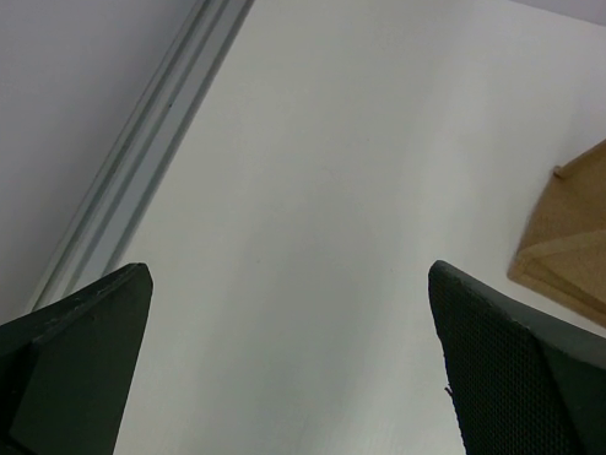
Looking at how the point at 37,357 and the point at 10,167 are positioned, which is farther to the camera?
the point at 10,167

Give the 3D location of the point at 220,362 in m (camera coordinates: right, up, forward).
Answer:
(-0.082, -0.132, 0.470)

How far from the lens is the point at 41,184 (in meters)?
0.496

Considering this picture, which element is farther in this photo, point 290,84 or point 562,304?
point 290,84

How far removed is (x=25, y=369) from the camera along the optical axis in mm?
79

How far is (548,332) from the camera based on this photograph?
0.317 feet

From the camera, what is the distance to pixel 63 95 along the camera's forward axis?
1.568ft

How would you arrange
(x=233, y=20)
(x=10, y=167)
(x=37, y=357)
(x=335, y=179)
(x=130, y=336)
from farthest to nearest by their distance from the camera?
1. (x=233, y=20)
2. (x=335, y=179)
3. (x=10, y=167)
4. (x=130, y=336)
5. (x=37, y=357)

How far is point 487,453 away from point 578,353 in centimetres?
3.6

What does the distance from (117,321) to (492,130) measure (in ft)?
1.734

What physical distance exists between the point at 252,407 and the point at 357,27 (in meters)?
0.467

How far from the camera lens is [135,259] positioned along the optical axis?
502 millimetres

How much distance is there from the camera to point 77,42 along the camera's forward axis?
0.470 m

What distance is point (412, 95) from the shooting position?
0.572 metres

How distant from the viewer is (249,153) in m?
0.543

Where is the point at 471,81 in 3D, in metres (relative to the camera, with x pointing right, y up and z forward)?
(0.203, 0.176, 0.579)

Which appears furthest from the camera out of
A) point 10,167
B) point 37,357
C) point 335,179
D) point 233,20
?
point 233,20

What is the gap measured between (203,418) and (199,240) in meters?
0.176

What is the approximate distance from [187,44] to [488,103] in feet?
1.290

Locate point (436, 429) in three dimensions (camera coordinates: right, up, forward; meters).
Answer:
(0.123, -0.188, 0.454)

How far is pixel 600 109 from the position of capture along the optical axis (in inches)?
22.33

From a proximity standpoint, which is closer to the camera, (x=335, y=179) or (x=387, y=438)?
(x=387, y=438)

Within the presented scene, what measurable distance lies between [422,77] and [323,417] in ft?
1.316
